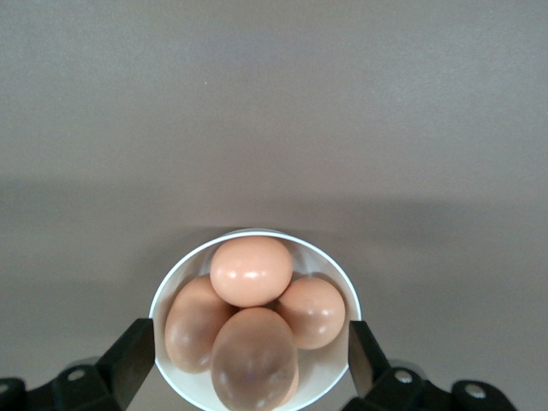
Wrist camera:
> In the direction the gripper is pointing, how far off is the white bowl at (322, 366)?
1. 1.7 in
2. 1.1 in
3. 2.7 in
2. 1.1 in
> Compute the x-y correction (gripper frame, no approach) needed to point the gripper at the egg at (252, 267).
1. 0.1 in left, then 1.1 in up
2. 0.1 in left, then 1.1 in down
1. 0.1 in left, then 1.1 in up
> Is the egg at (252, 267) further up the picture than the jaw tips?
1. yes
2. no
1. yes
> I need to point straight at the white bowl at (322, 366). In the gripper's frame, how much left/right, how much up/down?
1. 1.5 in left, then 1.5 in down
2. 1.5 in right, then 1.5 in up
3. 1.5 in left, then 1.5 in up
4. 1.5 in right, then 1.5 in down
4. 1.5 in right, then 1.5 in down
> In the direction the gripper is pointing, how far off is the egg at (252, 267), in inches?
0.4 in
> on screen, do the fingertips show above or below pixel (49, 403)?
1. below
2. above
2. above
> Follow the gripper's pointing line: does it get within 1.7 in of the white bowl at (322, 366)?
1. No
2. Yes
1. No
